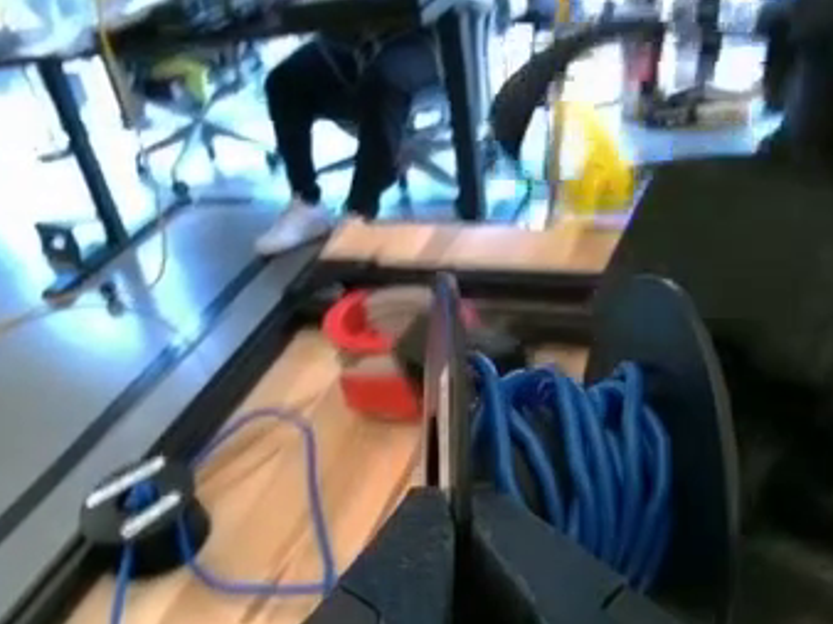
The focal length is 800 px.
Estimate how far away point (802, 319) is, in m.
0.15
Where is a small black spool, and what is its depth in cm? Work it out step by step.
Location: (114, 526)
Endpoints: (90, 548), (195, 495)
Size in the image = √((195 - 90)² + (548 - 495)²) = 118 px
True size ≈ 6.5 cm
Distance from the camera = focal length × true size / size in the image = 800 × 6.5 / 118 = 44.1 cm
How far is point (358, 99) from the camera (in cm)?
267.7
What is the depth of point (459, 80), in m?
2.19
